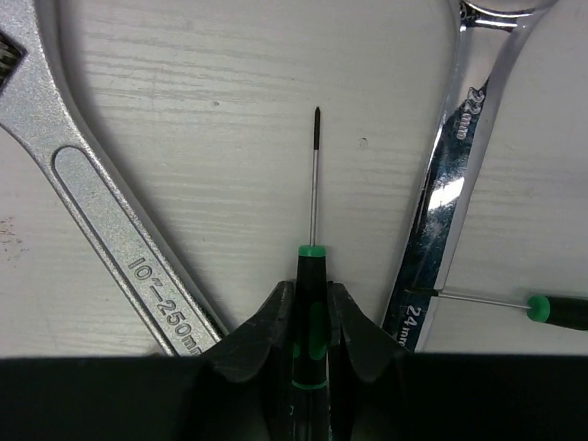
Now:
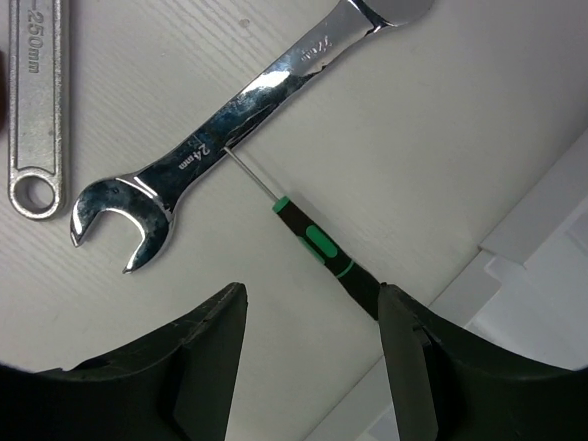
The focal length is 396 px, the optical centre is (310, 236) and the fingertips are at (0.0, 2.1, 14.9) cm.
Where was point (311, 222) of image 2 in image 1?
out of view
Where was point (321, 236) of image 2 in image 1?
out of view
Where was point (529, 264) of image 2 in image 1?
out of view
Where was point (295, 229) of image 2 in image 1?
[577, 326]
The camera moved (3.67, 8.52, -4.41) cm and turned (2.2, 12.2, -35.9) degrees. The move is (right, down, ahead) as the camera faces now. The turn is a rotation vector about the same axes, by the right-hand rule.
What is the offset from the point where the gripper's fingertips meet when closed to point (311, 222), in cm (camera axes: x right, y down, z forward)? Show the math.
Match in image 1: out of view, so can't triangulate
Estimated depth: about 20.2 cm
Right of the camera = (x - centre x) * depth / focal length = (311 - 310) * 20.2 / 396 = 0.1 cm
Down from the camera = (y - centre y) * depth / focal length = (222 - 236) * 20.2 / 396 = -0.7 cm
From the fingertips = (right, down, depth) - fingertips = (0.1, -0.7, 20.2) - (0.0, 2.1, 14.9) = (0.1, -2.8, 5.3) cm
Is that point where the fingertips would close? no
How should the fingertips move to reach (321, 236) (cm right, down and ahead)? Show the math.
Match in image 1: out of view, so can't triangulate
Estimated depth: about 20.2 cm
Right of the camera = (x - centre x) * depth / focal length = (321 - 310) * 20.2 / 396 = 0.6 cm
Down from the camera = (y - centre y) * depth / focal length = (236 - 236) * 20.2 / 396 = 0.0 cm
From the fingertips = (right, down, depth) - fingertips = (0.6, 0.0, 20.2) - (0.0, 2.1, 14.9) = (0.6, -2.1, 5.3) cm
Is that point where the fingertips would close? no
